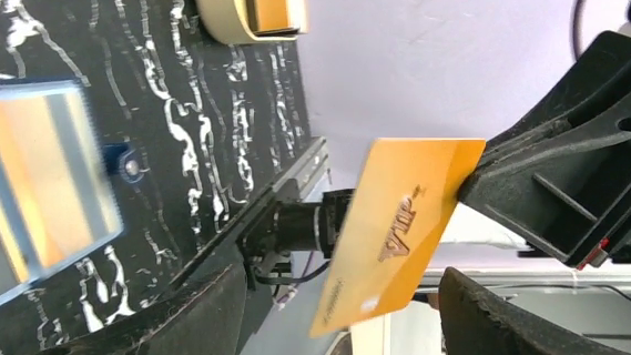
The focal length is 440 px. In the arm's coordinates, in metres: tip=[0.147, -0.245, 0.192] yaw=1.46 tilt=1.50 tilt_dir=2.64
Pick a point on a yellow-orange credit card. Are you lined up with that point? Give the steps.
Yellow-orange credit card: at (403, 204)
Where the gripper would land, going straight down: (339, 273)
Error right in the picture ~ -0.005 m, ignoring height (the point only appears right of the landing spot because of the viewpoint)
Error up in the picture ~ 0.022 m
Picture right, in the arm's axes = (cos(yaw), sin(yaw)) = (cos(1.46), sin(1.46)) = (0.111, 0.994)
Picture up, in the arm's axes = (-sin(yaw), cos(yaw)) = (-0.994, 0.111)
Move = error right * picture right + error up * picture up = -0.005 * (0.111, 0.994) + 0.022 * (-0.994, 0.111) = (-0.022, -0.003) m
Goal = tip + move = (0.147, -0.245) + (-0.022, -0.003) = (0.125, -0.248) m
Distance to move = sqrt((-0.022)**2 + (-0.003)**2) = 0.022 m
Lined up (within 0.02 m)? 0.022 >= 0.02, so no
